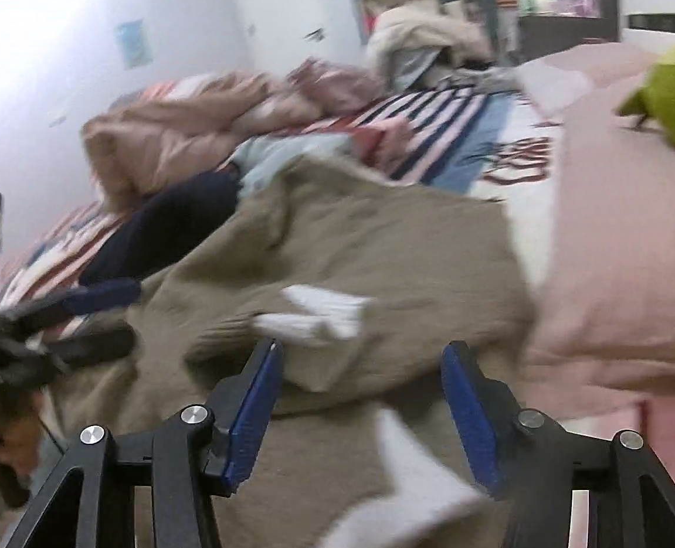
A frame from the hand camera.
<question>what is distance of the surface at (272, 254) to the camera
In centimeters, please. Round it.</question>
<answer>41 cm</answer>
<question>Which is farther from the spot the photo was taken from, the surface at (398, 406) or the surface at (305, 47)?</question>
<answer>The surface at (305, 47)</answer>
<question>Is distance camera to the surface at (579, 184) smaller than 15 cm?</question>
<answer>No</answer>
